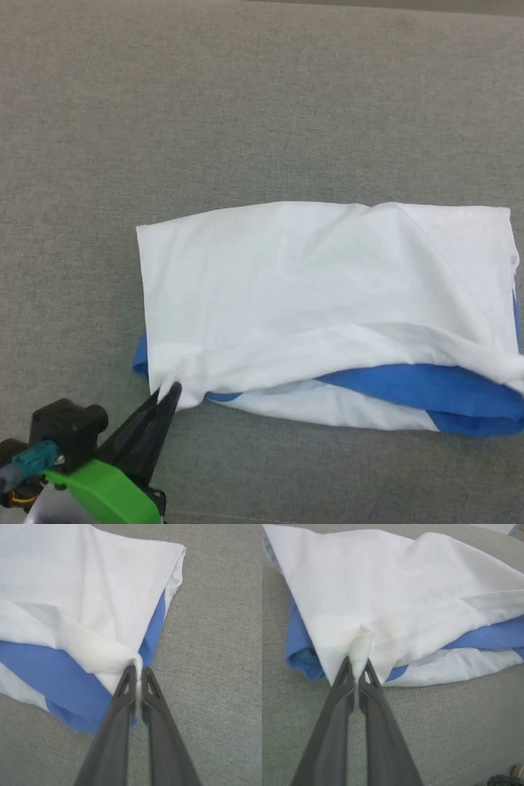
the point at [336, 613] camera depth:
140 millimeters
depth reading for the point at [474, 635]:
234 millimeters
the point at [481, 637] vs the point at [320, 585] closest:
the point at [320, 585]
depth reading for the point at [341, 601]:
145 millimeters
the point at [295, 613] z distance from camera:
129 millimeters
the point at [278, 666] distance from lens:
136 millimeters
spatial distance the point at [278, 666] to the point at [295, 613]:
48 millimeters
